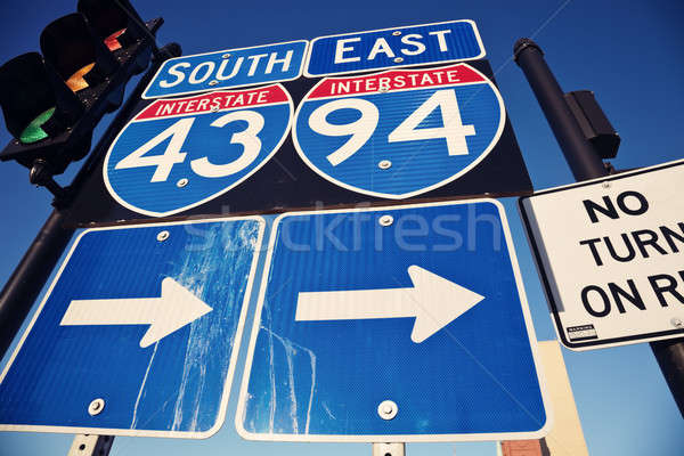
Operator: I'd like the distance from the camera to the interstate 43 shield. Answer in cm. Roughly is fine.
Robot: Roughly 115 cm from the viewpoint.
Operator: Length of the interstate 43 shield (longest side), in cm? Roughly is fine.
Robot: Roughly 60 cm.
